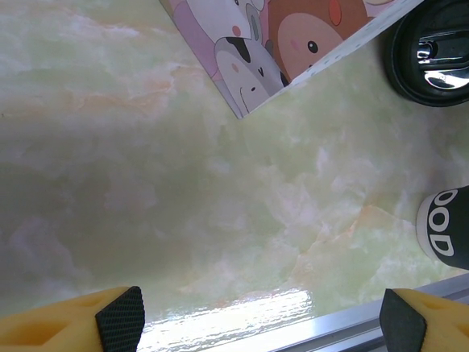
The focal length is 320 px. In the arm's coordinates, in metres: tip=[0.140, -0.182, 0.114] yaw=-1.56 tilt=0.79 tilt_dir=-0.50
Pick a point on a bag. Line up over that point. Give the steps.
Bag: pixel (260, 43)
Spot straight below the gripper: (184, 259)
Offset right in the picture ≈ 0.017 m
Offset up in the picture ≈ 0.107 m
Picture right, in the arm's axes = (cos(yaw), sin(yaw)) = (cos(-1.56), sin(-1.56)) = (0.011, -1.000)
Picture up, in the arm's axes = (-sin(yaw), cos(yaw)) = (1.000, 0.011)
Move = offset right × picture right + offset up × picture up = 0.017 × (0.011, -1.000) + 0.107 × (1.000, 0.011) = (0.107, -0.016) m
New position = tip + move = (0.140, -0.182) + (0.107, -0.016) = (0.247, -0.198) m
Length of the move = √(0.107² + (-0.016)²) = 0.108 m
Lined up before moving (within 0.02 m)? 0.108 ≥ 0.02, so no
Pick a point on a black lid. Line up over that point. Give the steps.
Black lid: pixel (450, 48)
Spot straight below the gripper: (184, 259)
Offset right in the picture ≈ 0.175 m
Offset up in the picture ≈ 0.153 m
Picture right, in the arm's axes = (cos(yaw), sin(yaw)) = (cos(-1.56), sin(-1.56)) = (0.011, -1.000)
Picture up, in the arm's axes = (-sin(yaw), cos(yaw)) = (1.000, 0.011)
Move = offset right × picture right + offset up × picture up = 0.175 × (0.011, -1.000) + 0.153 × (1.000, 0.011) = (0.155, -0.173) m
New position = tip + move = (0.140, -0.182) + (0.155, -0.173) = (0.295, -0.355) m
Length of the move = √(0.155² + (-0.173)²) = 0.232 m
Lined up before moving (within 0.02 m)? 0.232 ≥ 0.02, so no
